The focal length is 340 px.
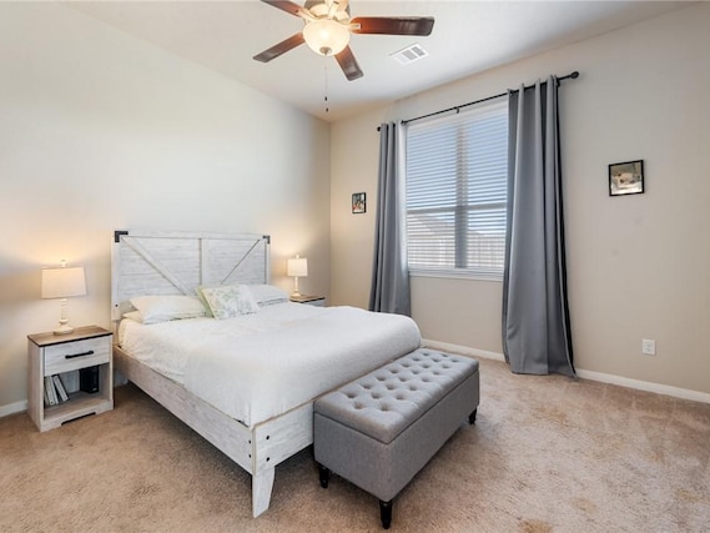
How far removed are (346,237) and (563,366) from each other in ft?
9.94

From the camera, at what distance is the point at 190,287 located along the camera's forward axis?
339cm

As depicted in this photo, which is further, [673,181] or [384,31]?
[673,181]

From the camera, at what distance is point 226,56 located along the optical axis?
3342 mm

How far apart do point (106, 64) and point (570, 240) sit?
447 centimetres

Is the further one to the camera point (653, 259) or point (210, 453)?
point (653, 259)

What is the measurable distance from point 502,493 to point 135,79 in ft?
13.6

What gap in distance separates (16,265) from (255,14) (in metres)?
2.65

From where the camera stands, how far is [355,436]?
1565 millimetres

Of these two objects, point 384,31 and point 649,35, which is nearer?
point 384,31

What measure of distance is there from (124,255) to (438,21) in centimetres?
334

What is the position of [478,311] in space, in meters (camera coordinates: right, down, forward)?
(1.39, 0.51, 3.93)

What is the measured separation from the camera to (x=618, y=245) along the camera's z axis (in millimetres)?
3136

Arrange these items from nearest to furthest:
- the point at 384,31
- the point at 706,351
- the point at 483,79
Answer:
the point at 384,31 → the point at 706,351 → the point at 483,79

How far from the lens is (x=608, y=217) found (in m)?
3.17

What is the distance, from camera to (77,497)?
1615 millimetres

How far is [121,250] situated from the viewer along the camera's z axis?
9.54 ft

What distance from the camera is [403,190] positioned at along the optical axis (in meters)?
4.45

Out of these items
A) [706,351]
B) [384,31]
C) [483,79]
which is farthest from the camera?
[483,79]

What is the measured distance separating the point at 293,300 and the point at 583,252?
3.05 m

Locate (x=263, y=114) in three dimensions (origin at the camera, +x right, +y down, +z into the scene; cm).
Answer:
(-113, -187, 416)

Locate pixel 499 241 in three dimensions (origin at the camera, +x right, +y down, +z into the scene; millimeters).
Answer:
(1569, -272, 3799)

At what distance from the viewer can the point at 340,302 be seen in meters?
5.13
